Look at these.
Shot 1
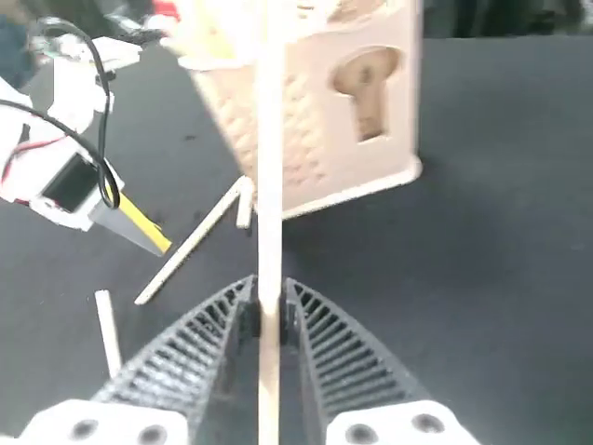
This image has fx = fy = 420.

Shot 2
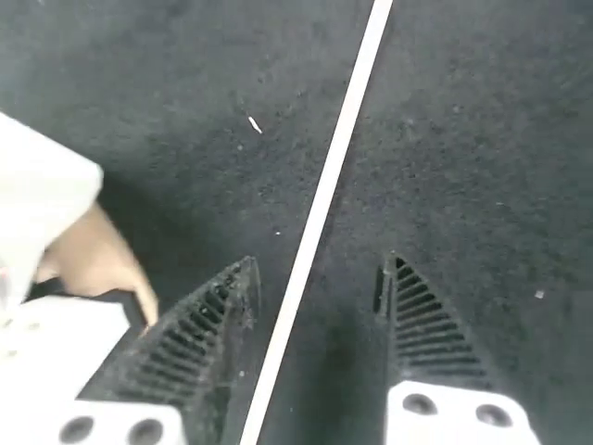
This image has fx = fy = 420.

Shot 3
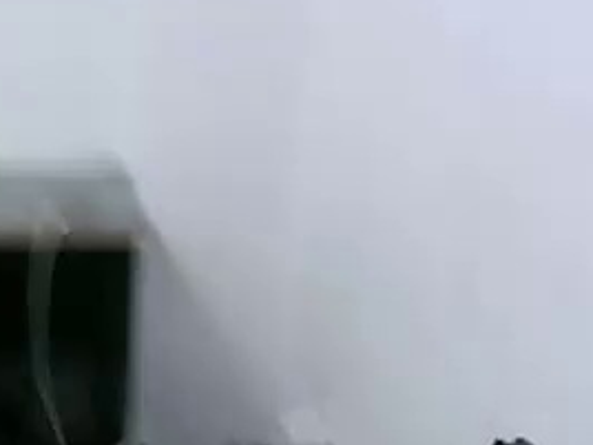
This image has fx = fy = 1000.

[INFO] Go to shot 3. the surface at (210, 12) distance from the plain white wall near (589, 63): 31.9 in
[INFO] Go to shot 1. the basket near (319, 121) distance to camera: 10.7 in
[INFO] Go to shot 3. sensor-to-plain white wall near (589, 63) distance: 34.9 in
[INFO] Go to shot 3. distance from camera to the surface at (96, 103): 63.8 in
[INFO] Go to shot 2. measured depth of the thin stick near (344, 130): 6.0 in
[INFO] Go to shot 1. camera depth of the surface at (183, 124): 18.3 in
